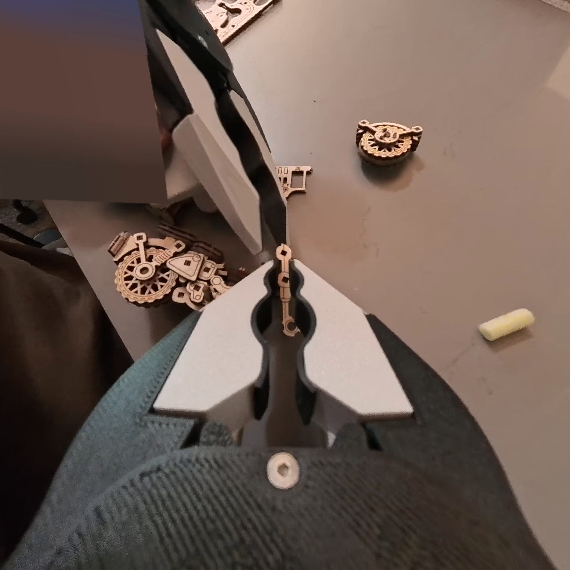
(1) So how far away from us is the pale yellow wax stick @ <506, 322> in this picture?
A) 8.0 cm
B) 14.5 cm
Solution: B
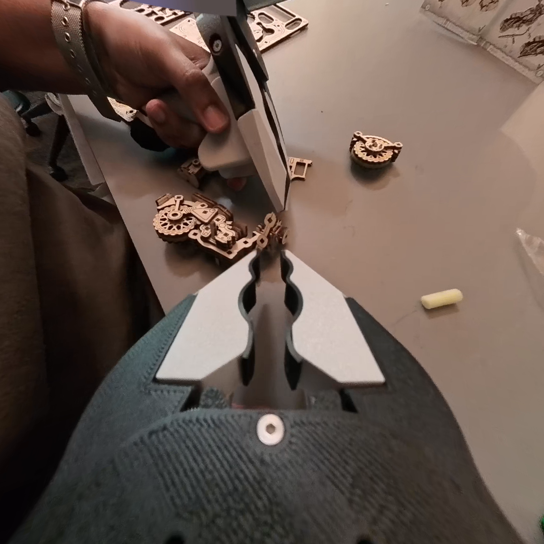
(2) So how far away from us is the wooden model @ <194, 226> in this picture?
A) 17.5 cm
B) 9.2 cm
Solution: A
